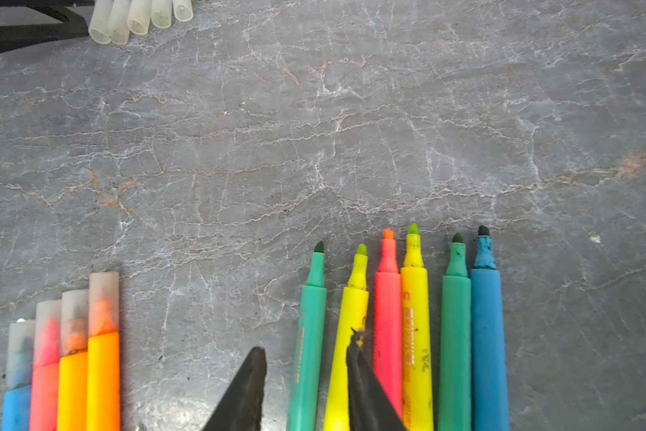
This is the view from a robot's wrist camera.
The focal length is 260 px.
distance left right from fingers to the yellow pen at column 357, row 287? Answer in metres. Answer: Looks like 0.034m to the right.
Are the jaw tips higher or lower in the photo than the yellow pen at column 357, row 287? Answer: The jaw tips are lower in the photo.
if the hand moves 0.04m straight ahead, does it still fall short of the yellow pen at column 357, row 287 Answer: yes
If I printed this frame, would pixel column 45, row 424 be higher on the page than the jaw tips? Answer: No.
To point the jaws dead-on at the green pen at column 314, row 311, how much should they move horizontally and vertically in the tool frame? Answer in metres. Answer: The gripper should go 0.008m to the right and 0.028m down.
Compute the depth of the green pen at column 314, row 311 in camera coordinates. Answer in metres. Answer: The depth is 0.151m.
